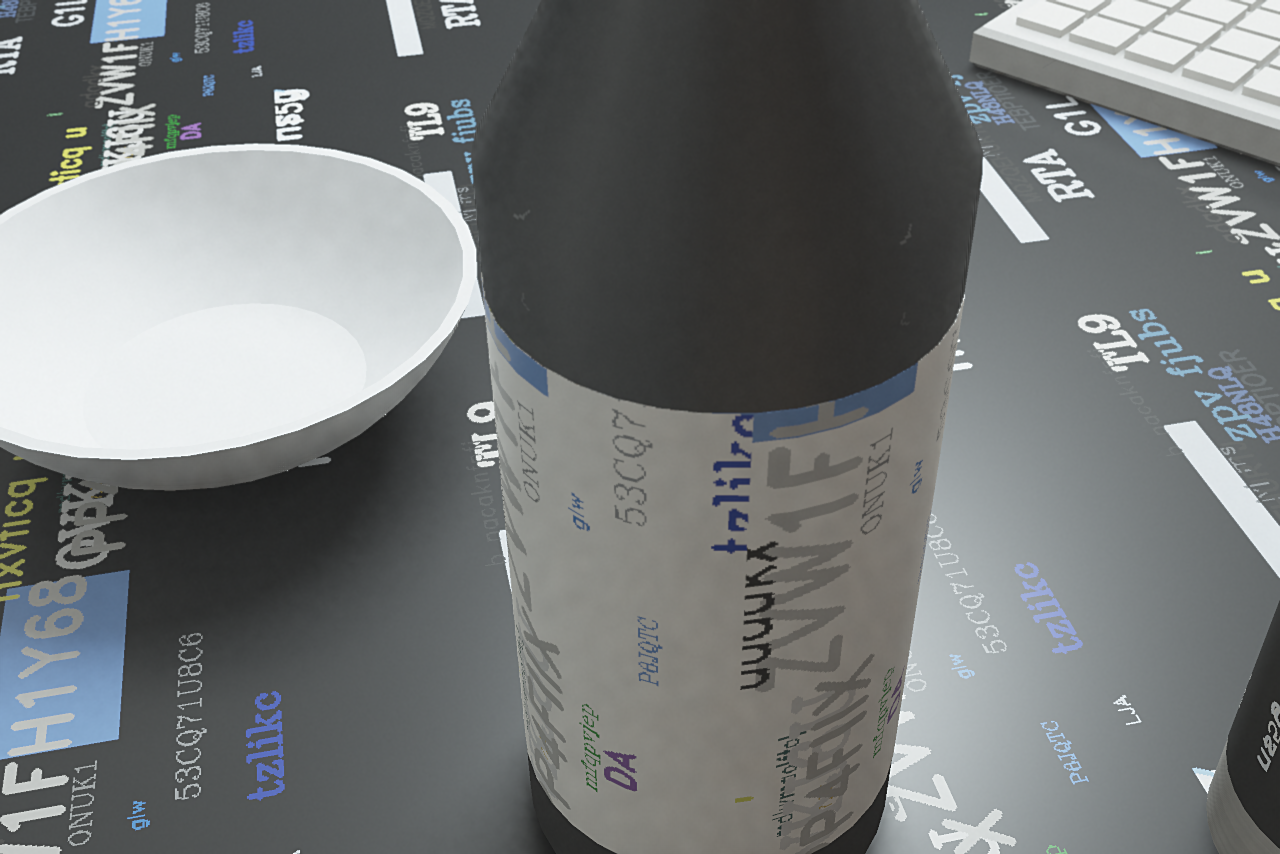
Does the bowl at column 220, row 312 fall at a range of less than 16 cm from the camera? no
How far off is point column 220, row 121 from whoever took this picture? 47 cm
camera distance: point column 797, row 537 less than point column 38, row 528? yes
